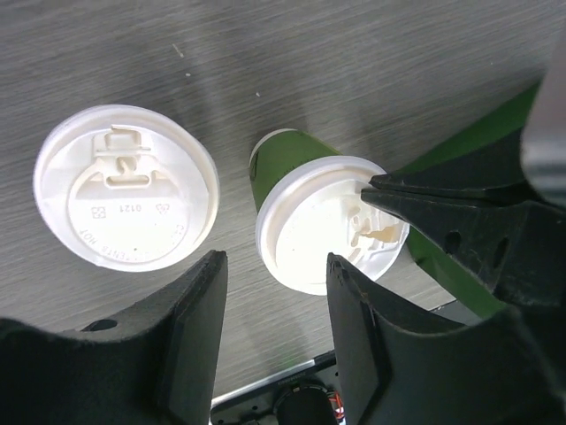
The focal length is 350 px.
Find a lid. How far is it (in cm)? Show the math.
Location: (126, 183)
Edges: (100, 265), (152, 111)
Size in pixels = √((152 - 100)² + (265 - 111)²) = 163 px
Actual size ≈ 8.4 cm
Distance = focal length × actual size / size in pixels = 350 × 8.4 / 163 = 18.0 cm
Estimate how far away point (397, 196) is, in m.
0.149
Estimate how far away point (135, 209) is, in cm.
17.7
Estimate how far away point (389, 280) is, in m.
0.377
